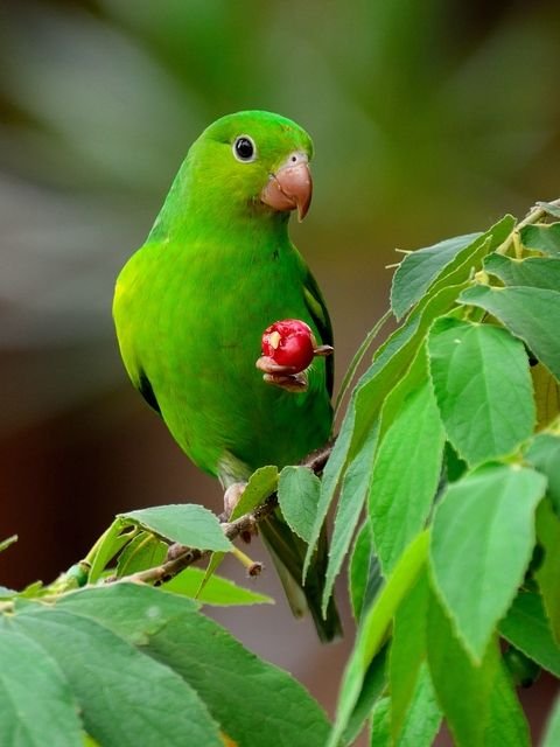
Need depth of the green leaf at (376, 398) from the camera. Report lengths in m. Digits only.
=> 0.713
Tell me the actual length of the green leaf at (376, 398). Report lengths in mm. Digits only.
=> 130
